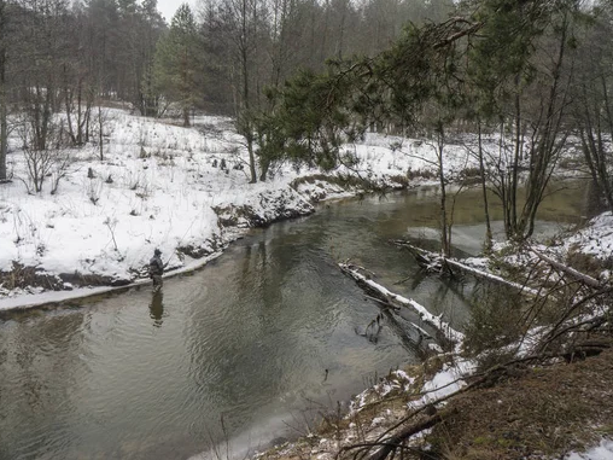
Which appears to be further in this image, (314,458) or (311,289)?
(311,289)

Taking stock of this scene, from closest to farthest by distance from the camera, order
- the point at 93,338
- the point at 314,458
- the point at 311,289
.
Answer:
1. the point at 314,458
2. the point at 93,338
3. the point at 311,289

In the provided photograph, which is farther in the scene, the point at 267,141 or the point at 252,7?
the point at 252,7

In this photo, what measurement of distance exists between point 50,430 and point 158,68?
32394mm

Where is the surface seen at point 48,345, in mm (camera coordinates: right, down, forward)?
(-5028, 2263, 8433)

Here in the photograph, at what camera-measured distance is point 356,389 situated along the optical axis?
7.12 metres

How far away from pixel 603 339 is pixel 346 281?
26.3 ft

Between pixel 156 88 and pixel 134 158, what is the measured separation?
1640 centimetres

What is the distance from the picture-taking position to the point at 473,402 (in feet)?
10.3

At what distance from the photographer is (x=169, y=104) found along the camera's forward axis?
3824cm

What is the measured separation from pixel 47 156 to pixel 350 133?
44.6ft

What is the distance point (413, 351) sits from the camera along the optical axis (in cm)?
826

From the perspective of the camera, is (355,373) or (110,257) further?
(110,257)

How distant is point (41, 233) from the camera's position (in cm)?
1176

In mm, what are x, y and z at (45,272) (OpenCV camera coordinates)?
(-6483, 1049, 10716)

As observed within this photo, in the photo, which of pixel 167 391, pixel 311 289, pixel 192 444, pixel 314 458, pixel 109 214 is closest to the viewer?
pixel 314 458

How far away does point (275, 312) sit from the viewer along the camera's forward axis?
32.7 ft

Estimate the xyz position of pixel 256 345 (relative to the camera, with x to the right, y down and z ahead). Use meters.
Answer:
(-0.99, 2.30, 8.48)

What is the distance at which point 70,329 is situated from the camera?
30.0ft

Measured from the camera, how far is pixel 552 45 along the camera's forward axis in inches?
432

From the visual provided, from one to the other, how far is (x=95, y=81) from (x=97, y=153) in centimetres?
1594

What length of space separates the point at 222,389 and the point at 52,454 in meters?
2.46

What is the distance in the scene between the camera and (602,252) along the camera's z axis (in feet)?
32.1
